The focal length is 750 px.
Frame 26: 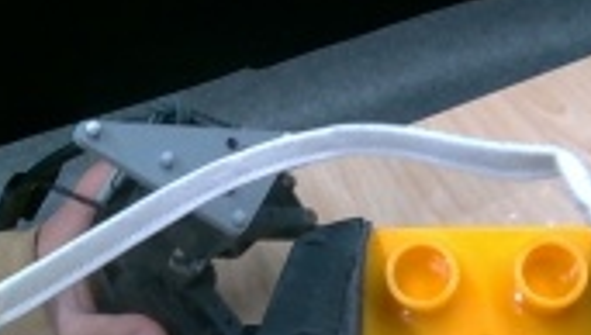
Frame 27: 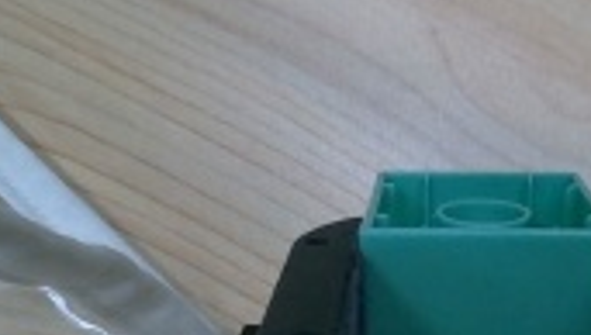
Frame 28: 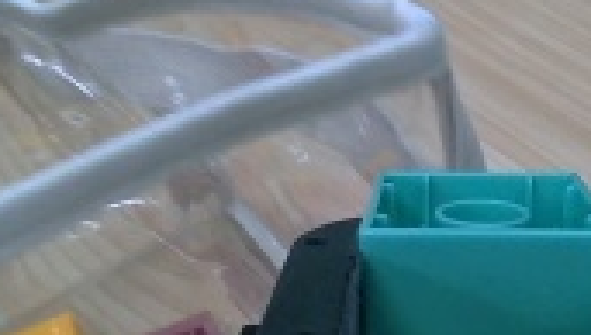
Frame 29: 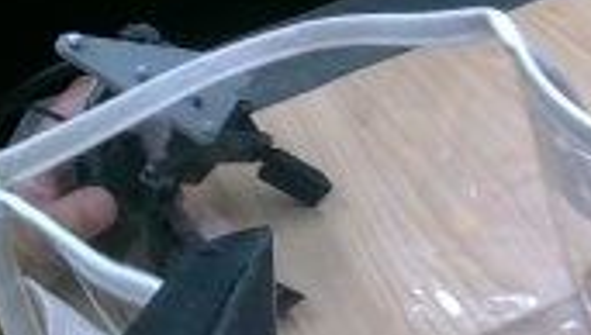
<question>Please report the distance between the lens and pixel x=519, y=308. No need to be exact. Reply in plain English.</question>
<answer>It's 0.4 meters away.</answer>
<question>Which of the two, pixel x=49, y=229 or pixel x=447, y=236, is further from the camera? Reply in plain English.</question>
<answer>Pixel x=447, y=236 sits farther back.</answer>
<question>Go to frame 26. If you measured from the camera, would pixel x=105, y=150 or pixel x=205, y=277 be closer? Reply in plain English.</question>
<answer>Pretty sure it's pixel x=105, y=150.</answer>
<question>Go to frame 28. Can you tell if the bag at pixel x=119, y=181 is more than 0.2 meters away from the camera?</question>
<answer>Nope</answer>
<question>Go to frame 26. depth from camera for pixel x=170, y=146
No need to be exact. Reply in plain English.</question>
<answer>It's roughly 0.3 meters from the lens.</answer>
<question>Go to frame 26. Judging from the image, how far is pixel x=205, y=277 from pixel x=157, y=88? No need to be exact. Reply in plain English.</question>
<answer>My estimate is 1.1 meters.</answer>
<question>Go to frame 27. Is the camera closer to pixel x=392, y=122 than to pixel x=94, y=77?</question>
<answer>Yep</answer>
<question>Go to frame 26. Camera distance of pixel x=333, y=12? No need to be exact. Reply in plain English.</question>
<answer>Looks like 1.4 meters.</answer>
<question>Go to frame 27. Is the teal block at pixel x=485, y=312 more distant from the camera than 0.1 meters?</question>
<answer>Nope</answer>
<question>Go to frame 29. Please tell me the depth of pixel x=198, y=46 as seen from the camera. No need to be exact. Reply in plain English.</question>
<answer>Depth: 1.5 meters.</answer>
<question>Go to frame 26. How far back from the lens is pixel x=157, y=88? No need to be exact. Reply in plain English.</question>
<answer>1.5 meters from the camera.</answer>
